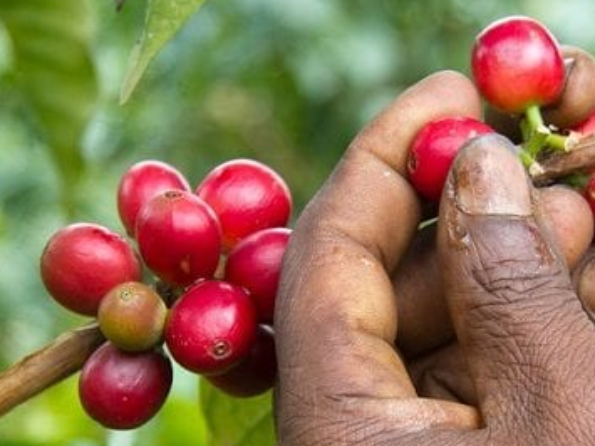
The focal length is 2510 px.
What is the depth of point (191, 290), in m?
0.399
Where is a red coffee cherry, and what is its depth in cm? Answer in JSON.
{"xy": [86, 265], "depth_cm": 40.5}
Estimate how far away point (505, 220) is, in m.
0.384
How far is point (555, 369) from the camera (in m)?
0.378
